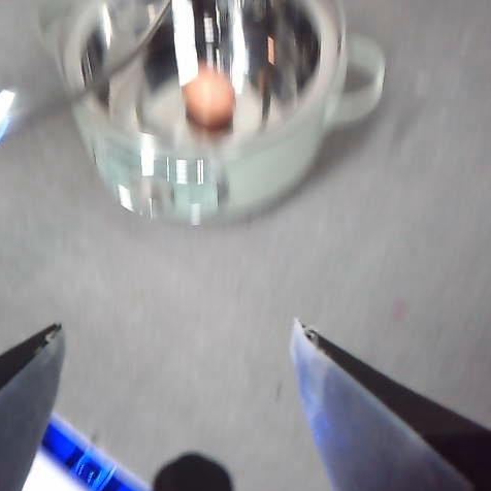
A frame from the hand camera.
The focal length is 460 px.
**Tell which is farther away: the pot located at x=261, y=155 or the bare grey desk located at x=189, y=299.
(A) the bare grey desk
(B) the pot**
A

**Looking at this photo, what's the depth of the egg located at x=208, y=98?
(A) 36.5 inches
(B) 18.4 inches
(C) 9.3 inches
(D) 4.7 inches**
B

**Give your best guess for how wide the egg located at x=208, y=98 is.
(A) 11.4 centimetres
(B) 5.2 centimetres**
B

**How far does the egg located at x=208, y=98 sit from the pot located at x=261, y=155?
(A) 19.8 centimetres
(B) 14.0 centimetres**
B

